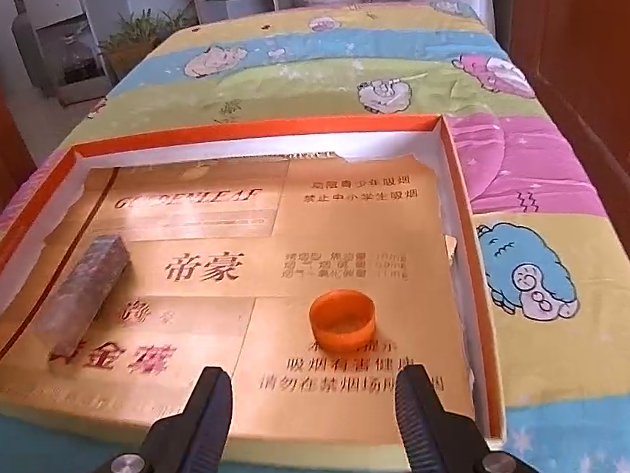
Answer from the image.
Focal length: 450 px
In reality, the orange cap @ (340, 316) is 3.0cm wide.
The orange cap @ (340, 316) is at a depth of 20.9cm.
